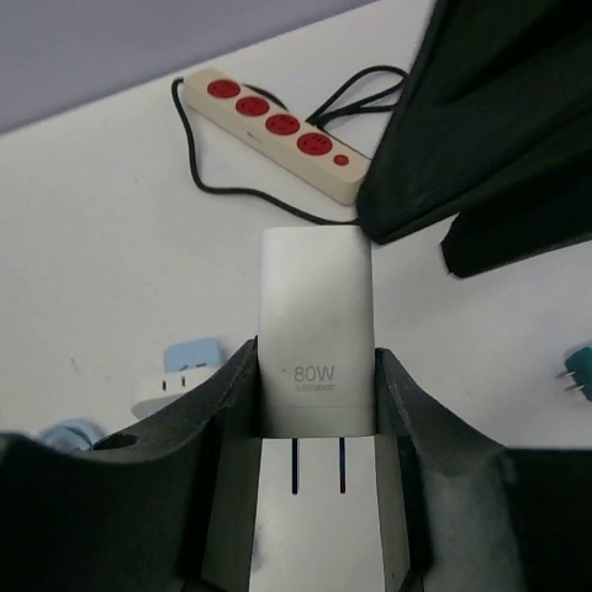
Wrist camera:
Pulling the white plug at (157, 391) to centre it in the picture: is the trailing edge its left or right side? Left
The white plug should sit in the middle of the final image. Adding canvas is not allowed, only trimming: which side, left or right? Right
